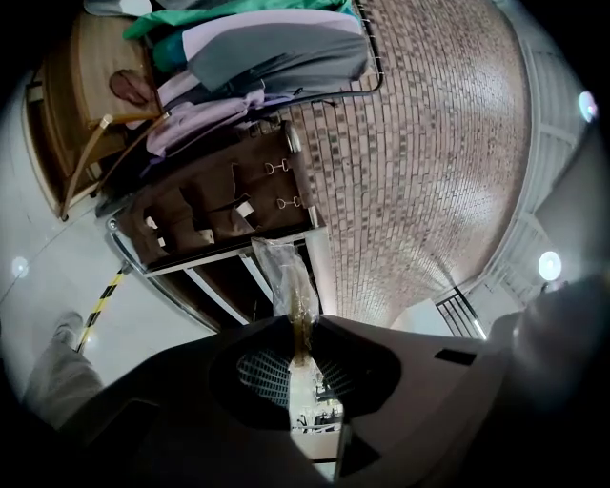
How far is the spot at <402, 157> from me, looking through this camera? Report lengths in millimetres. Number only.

771

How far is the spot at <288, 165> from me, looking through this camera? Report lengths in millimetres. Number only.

332

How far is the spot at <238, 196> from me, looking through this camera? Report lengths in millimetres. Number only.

343

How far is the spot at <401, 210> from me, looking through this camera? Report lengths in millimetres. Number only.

1008

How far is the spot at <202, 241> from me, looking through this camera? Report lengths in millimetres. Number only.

423

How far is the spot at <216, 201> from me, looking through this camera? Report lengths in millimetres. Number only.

351

